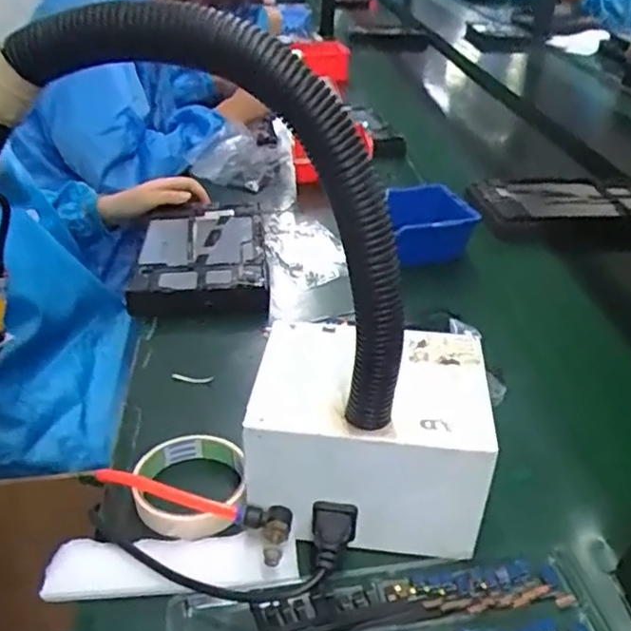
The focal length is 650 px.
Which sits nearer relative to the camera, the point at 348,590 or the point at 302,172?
the point at 348,590

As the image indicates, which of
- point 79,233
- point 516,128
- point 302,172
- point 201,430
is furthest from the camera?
point 516,128

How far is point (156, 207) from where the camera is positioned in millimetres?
904

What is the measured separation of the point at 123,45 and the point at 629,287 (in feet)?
2.642

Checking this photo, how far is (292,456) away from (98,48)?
0.814 ft

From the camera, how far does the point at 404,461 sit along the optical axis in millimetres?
392

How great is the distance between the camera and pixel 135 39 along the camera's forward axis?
0.291 m

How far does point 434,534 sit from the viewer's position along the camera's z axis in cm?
42.7

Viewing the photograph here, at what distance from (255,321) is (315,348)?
0.224 metres

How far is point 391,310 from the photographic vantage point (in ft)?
1.211

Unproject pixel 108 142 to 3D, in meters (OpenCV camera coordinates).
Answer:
(-0.322, -0.269, 1.017)

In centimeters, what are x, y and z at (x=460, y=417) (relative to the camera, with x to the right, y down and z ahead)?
(9.1, 6.4, 40.4)

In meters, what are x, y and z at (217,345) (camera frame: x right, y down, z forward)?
(-0.102, 0.031, 0.666)

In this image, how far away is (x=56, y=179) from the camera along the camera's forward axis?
3.693ft

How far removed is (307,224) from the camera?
90.1 centimetres

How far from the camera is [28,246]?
0.676 metres

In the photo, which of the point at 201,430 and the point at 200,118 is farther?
the point at 200,118

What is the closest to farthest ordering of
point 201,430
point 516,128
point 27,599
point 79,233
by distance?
point 201,430, point 27,599, point 79,233, point 516,128

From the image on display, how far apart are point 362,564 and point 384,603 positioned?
3.6cm

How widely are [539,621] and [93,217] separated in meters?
0.750

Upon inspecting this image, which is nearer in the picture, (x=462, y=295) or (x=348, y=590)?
(x=348, y=590)

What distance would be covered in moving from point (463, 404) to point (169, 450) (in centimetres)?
23.3

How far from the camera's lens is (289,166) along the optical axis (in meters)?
1.123
